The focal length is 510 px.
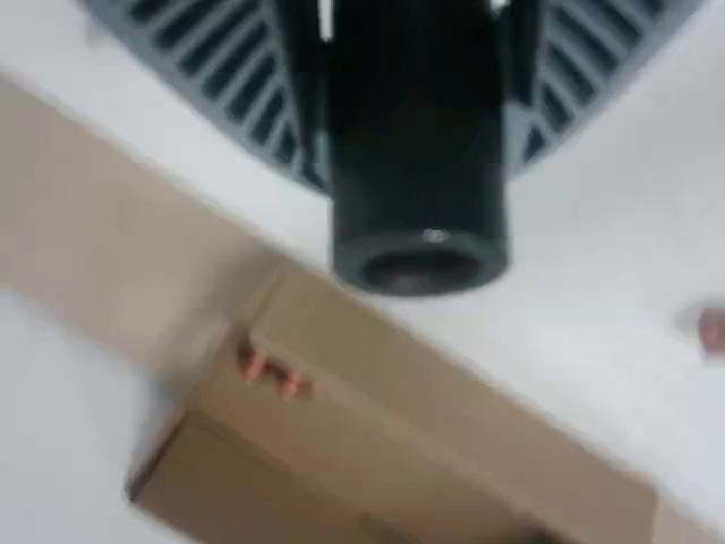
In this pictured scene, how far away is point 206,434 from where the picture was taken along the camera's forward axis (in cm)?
30.6

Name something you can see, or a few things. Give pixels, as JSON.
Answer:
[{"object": "sleeve", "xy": [418, 217]}]

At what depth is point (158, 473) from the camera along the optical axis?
0.28 m
